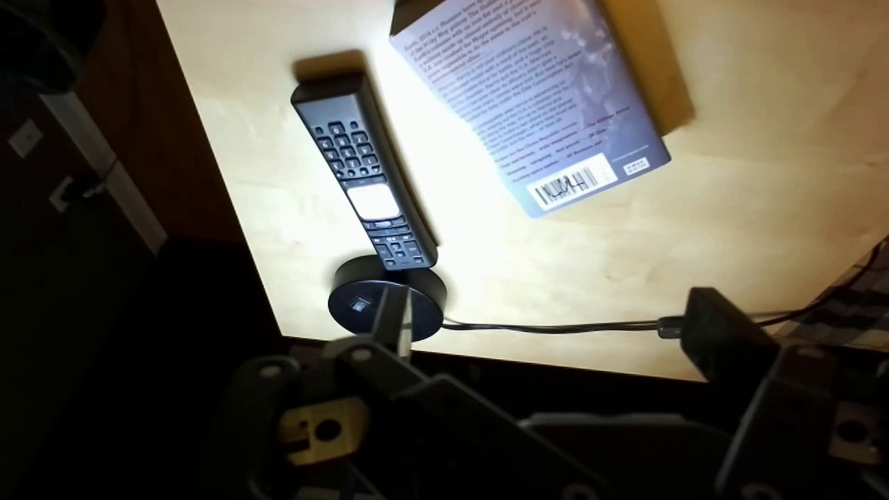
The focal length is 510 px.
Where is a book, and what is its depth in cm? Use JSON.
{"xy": [534, 105], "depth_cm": 29.8}
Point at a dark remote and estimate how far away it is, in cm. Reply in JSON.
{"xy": [369, 174], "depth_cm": 36.7}
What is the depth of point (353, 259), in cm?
48.8
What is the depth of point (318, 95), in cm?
33.2
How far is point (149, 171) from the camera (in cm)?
166.2
